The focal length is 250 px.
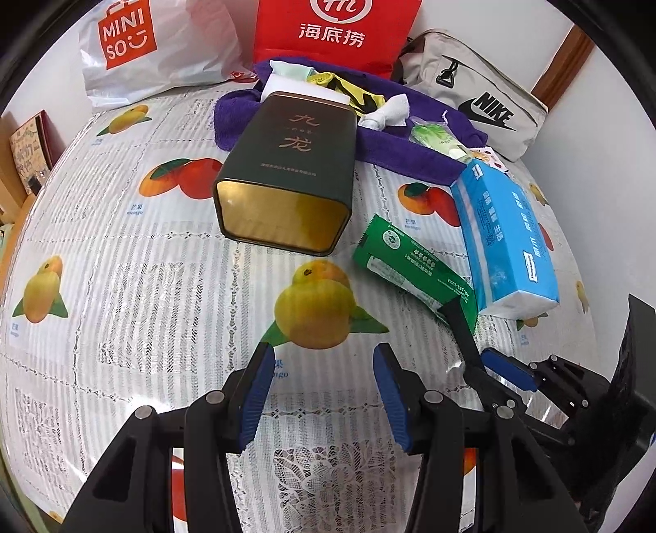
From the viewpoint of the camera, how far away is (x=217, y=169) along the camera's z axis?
0.194 meters

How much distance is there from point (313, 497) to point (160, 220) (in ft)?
0.741

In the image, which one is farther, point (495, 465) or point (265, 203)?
point (265, 203)

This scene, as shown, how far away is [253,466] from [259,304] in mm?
104

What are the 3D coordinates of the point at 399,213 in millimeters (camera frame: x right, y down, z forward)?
(70, -66, 219)

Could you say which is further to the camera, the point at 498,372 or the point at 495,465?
the point at 498,372

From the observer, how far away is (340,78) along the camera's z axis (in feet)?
0.778

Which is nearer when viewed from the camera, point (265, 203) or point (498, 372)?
point (265, 203)

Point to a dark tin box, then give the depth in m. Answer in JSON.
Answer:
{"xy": [286, 172], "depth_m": 0.126}

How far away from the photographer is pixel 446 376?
16.5 cm

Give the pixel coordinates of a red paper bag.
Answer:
(332,32)

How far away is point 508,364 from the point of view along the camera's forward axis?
15.4cm

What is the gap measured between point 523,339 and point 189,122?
1.438 ft

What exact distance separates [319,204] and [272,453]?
14.6cm

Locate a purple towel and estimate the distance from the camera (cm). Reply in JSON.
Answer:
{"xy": [393, 148], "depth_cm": 21.6}

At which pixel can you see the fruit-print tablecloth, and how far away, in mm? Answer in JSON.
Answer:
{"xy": [143, 287], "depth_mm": 143}

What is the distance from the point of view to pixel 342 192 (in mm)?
130

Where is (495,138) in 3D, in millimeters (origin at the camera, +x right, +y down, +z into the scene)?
(339, -290, 348)

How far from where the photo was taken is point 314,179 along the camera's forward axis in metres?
0.128

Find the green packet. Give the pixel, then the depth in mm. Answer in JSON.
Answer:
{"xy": [410, 262], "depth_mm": 189}

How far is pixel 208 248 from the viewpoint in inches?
6.50

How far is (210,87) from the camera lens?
0.827 ft

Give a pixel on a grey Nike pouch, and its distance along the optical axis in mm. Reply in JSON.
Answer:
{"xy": [479, 98], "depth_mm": 289}
